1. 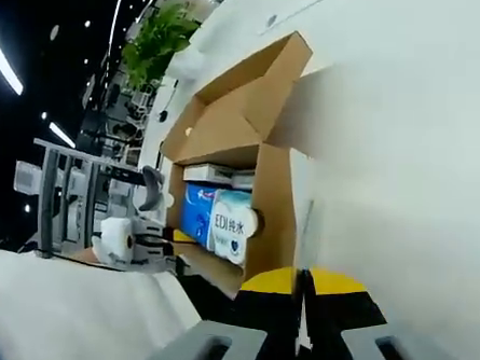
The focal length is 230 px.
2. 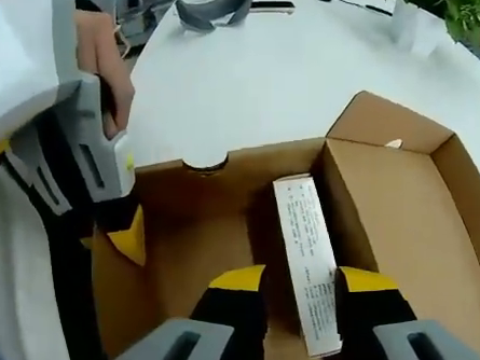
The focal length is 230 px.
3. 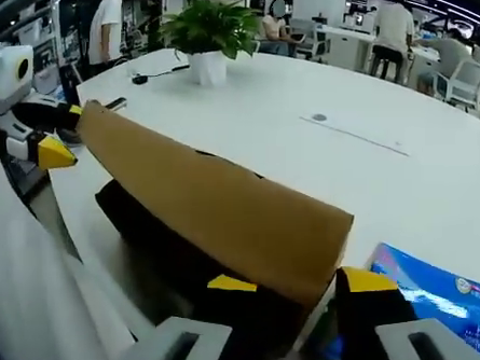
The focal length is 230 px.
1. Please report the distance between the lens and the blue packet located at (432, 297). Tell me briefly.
I'd say 105 mm.
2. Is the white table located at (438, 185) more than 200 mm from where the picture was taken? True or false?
true
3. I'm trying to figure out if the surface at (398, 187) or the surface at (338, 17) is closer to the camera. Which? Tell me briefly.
The surface at (398, 187), I think.
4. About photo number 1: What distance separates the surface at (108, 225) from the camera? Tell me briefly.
Somewhere near 346 mm.
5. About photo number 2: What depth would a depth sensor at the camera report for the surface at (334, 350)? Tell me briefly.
Roughly 93 mm.
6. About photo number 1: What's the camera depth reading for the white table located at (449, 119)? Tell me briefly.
Roughly 133 mm from the viewpoint.
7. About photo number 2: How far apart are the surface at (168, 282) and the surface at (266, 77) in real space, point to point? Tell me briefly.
290 mm or so.
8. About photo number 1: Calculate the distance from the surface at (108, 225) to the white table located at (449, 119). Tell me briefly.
Roughly 486 mm in a straight line.
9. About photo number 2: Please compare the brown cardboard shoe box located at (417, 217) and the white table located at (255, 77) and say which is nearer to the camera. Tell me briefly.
It looks like the brown cardboard shoe box is nearer.
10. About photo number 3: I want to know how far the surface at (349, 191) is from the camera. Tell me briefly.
Its depth is about 357 mm.
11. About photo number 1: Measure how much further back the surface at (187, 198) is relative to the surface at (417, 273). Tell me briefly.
286 mm behind.
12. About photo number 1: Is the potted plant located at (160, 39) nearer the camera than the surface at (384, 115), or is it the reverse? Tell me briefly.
The surface at (384, 115) sits closer.
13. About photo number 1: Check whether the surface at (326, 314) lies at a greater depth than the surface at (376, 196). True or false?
false
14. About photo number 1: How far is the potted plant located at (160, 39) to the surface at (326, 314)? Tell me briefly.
Straight line: 840 mm.
